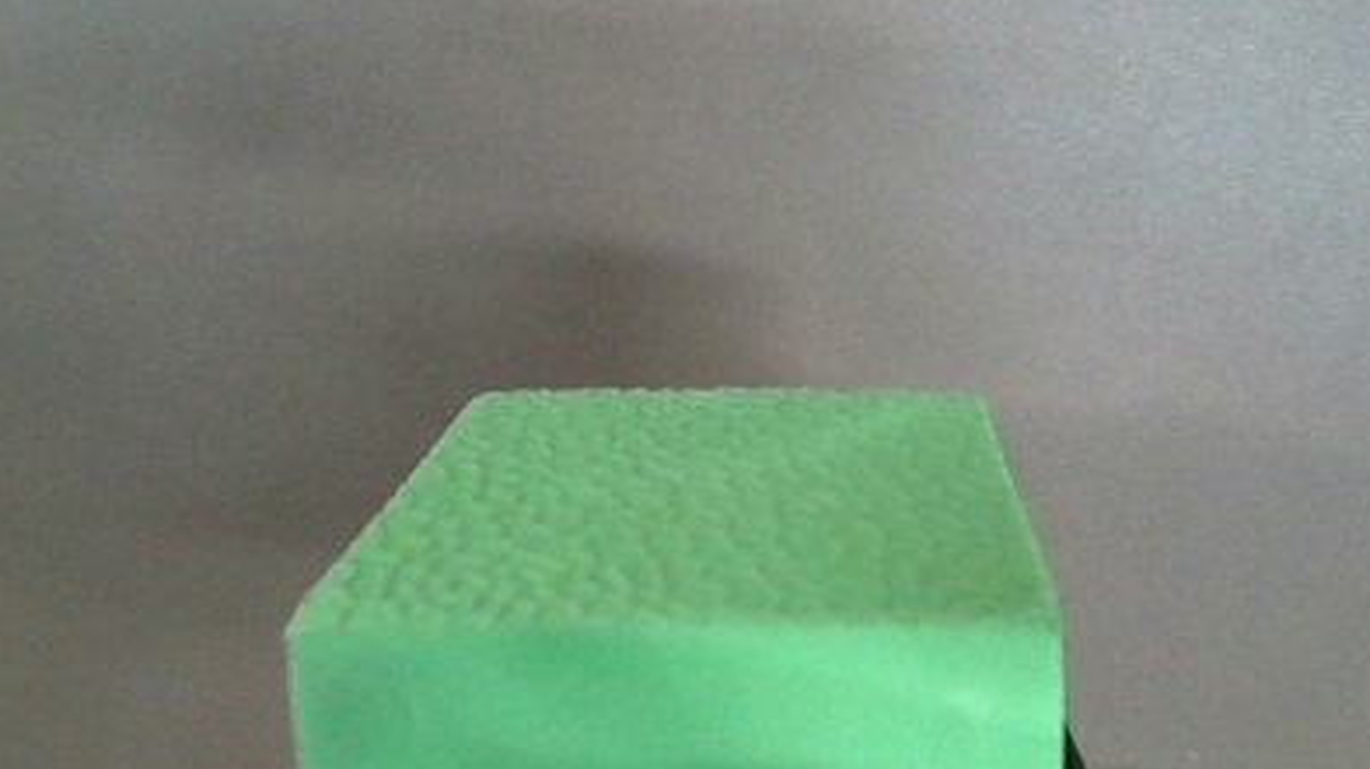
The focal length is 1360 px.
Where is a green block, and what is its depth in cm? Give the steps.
Pixel: (711, 658)
Edges: (290, 669), (1059, 686)
Apparent span = sqrt((1059 - 290)^2 + (686 - 669)^2) = 769 px
Actual span: about 6.0 cm
Distance from the camera = focal length * actual span / apparent span = 1360 * 6.0 / 769 = 10.6 cm
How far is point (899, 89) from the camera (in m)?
0.246
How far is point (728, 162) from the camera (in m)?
0.249
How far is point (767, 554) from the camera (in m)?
0.119
